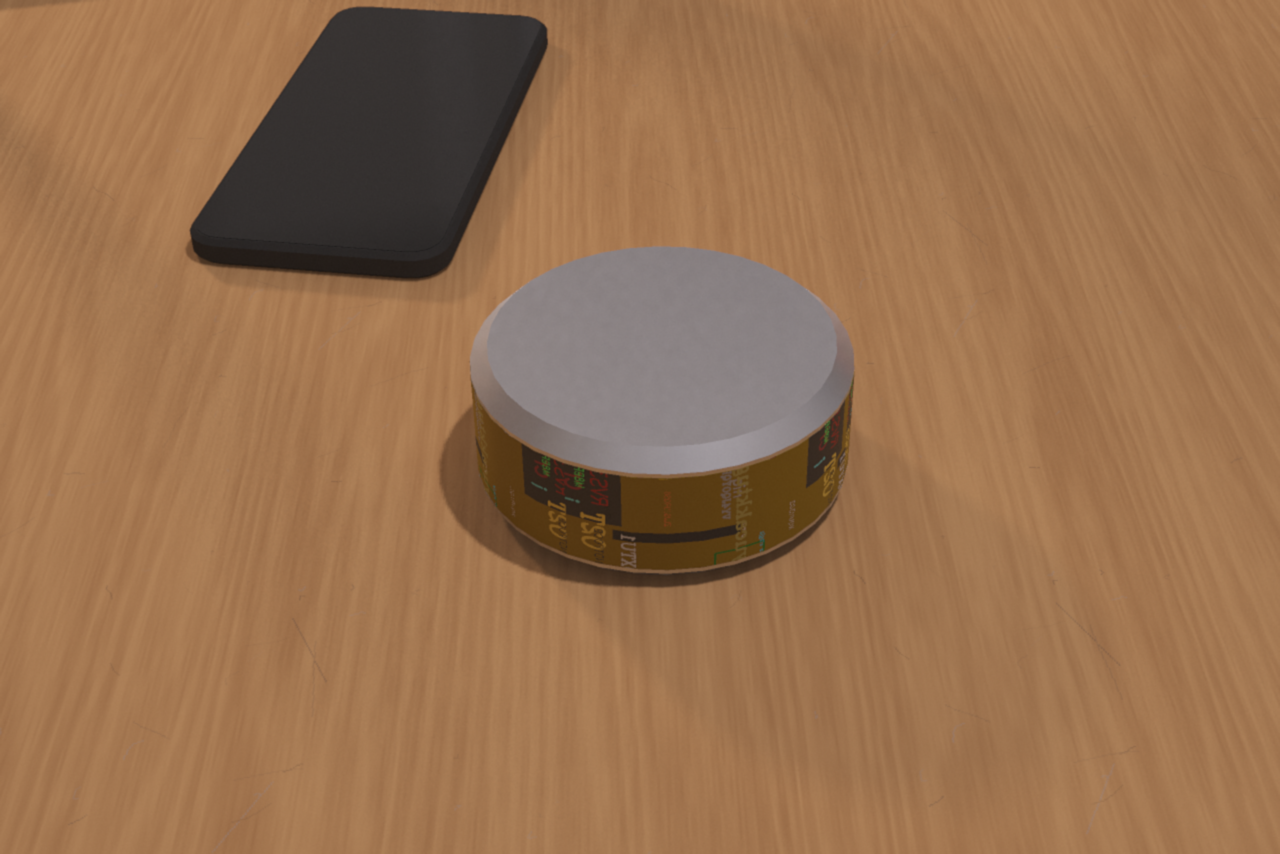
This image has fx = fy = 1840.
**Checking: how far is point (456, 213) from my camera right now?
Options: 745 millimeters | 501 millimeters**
501 millimeters

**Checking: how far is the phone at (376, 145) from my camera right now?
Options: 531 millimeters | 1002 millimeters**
531 millimeters

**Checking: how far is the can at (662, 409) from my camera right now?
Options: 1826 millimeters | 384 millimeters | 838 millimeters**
384 millimeters

